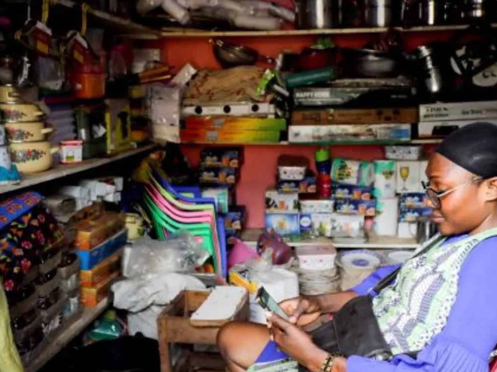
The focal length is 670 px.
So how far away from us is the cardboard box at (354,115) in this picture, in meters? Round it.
Looks like 2.7 m.
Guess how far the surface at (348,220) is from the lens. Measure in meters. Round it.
Maybe 2.9 m.
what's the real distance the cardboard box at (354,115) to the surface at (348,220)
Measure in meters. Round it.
Best guess: 0.5 m.
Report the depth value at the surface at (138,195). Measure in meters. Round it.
Depth: 2.7 m.
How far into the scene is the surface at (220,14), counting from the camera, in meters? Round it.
It's 2.7 m away.
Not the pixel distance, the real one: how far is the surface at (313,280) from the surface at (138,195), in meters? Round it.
Estimated: 0.8 m.
